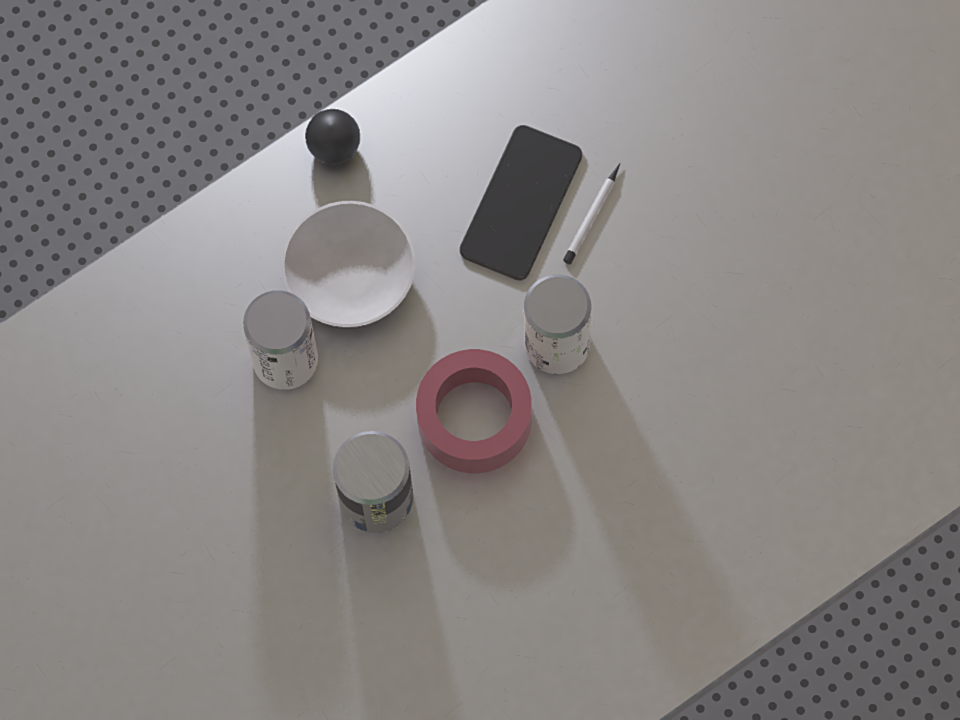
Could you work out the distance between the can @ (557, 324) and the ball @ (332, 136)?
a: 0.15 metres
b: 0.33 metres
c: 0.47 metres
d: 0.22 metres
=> b
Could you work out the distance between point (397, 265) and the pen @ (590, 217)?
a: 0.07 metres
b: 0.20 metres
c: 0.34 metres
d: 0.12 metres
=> b
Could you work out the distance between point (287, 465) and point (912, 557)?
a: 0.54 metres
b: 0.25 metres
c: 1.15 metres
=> c
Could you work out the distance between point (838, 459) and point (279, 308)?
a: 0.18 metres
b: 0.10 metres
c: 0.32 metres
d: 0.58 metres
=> d
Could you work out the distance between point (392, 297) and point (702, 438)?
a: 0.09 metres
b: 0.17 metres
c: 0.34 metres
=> c
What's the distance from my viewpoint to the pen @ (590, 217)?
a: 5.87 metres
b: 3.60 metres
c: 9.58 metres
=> b
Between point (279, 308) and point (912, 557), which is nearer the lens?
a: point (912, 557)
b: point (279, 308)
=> b
